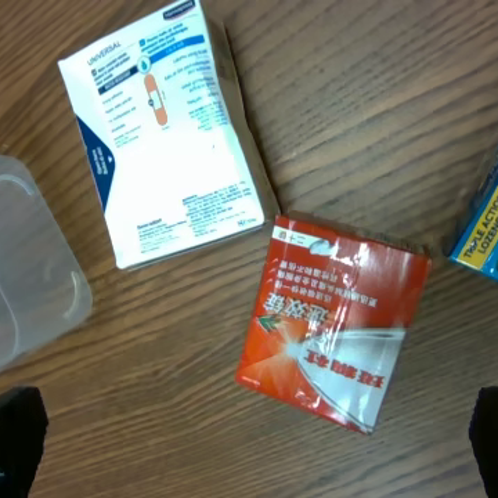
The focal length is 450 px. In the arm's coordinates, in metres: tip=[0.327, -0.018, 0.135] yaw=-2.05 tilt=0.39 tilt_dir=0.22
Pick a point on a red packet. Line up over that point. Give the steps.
Red packet: pixel (340, 289)
Going straight down, the gripper lands at: (318, 291)
Offset right in the picture ≈ 0.011 m
Offset up in the picture ≈ 0.001 m
Picture right, in the arm's axes = (cos(yaw), sin(yaw)) = (cos(-2.05), sin(-2.05)) = (-0.461, -0.887)
Picture up, in the arm's axes = (-sin(yaw), cos(yaw)) = (0.887, -0.461)
Move = offset right × picture right + offset up × picture up = 0.011 × (-0.461, -0.887) + 0.001 × (0.887, -0.461) = (-0.004, -0.010) m
Target = tip + move = (0.327, -0.018) + (-0.004, -0.010) = (0.323, -0.028) m
Distance to move = √((-0.004)² + (-0.010)²) = 0.011 m
Already lined up (within 0.02 m)? 0.011 < 0.02, so yes
